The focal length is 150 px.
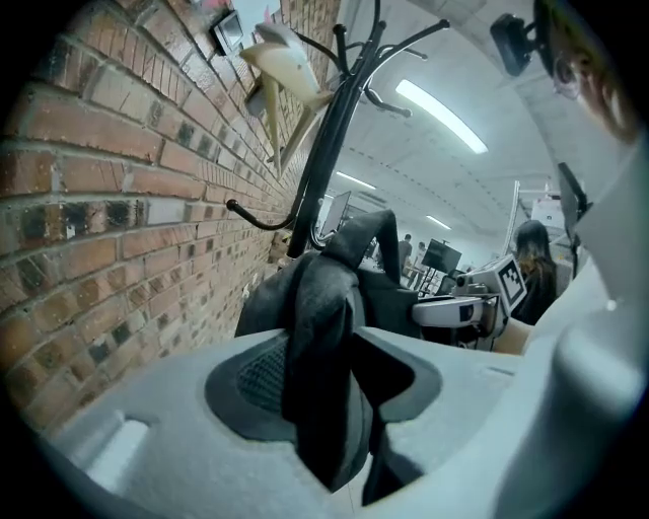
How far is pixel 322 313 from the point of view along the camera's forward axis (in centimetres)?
8.8

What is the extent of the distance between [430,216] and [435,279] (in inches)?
73.92

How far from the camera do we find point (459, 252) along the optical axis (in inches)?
133.97

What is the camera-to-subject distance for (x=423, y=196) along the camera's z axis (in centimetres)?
364.8

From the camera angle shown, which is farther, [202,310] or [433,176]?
[433,176]

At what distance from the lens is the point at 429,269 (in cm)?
367.4

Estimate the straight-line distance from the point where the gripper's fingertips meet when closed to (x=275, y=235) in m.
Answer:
1.692

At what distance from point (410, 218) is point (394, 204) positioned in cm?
63.1

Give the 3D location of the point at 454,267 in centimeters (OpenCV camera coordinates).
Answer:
(358.6, 24.8, 346.6)

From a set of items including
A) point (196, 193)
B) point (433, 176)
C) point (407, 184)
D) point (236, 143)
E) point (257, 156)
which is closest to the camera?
point (196, 193)

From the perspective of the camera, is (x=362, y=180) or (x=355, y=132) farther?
(x=362, y=180)

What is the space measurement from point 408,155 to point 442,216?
8.061 feet

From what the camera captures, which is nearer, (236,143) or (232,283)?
(236,143)

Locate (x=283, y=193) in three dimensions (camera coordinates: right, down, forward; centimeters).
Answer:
(-40.4, -64.3, 141.4)

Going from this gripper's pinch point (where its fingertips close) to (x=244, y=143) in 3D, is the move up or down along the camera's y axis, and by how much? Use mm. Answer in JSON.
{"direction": "up", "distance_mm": 478}

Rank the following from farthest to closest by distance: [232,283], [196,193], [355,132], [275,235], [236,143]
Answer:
[355,132]
[275,235]
[232,283]
[236,143]
[196,193]

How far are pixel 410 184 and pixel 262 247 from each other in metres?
4.066

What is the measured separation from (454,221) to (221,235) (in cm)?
560.5

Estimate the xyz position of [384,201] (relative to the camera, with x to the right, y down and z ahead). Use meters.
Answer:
(1.699, -1.608, 4.000)

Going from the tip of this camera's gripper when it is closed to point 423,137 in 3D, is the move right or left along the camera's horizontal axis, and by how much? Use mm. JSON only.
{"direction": "right", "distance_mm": 1541}

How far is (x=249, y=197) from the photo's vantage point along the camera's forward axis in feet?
2.296

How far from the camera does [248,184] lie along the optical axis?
0.636 m

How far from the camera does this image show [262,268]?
156.7 cm

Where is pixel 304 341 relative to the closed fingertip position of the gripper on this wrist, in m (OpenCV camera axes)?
(-0.020, -0.005, -0.027)

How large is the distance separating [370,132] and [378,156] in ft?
2.712

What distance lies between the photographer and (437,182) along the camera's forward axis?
286.8cm

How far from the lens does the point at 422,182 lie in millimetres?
3229
